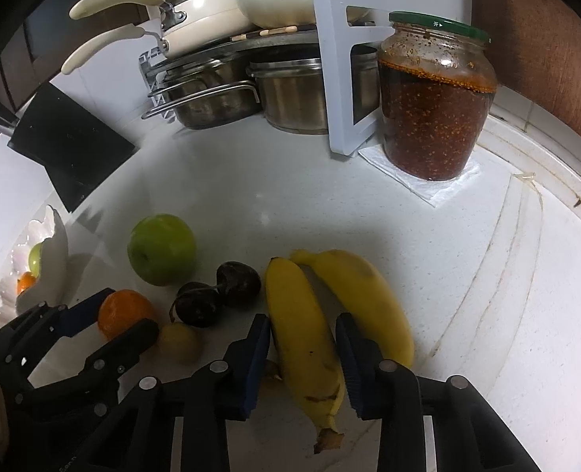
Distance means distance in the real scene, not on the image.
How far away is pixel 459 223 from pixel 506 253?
0.159 feet

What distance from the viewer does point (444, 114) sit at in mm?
134

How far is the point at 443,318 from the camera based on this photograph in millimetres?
118

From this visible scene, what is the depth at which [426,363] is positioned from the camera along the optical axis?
0.344ft

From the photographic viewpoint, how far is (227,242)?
0.602 ft

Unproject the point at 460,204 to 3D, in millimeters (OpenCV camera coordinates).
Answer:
(143, -30, 170)

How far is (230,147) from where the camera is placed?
0.920 feet

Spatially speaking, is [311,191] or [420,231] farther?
[311,191]

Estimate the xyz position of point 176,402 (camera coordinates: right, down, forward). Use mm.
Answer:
(-38, 53, 59)

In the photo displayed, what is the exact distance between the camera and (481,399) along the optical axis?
0.046m

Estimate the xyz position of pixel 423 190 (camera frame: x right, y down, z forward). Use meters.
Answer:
(0.111, -0.041, 0.181)

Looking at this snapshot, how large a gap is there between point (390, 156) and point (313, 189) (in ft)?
0.269

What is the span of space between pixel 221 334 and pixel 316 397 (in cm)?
7.4

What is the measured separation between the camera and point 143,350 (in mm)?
113

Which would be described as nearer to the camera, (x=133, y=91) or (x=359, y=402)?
(x=359, y=402)

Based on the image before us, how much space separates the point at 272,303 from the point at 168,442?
0.086m

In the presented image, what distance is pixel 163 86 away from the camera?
0.999ft

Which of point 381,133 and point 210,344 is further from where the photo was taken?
point 381,133

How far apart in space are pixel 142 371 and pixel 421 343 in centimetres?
18.1

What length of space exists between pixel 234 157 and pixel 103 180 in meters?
0.274

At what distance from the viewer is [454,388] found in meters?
0.055

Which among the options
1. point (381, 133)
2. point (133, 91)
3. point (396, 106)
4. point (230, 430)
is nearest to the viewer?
point (230, 430)

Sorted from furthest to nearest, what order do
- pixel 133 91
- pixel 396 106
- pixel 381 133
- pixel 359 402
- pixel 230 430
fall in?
1. pixel 133 91
2. pixel 381 133
3. pixel 396 106
4. pixel 230 430
5. pixel 359 402
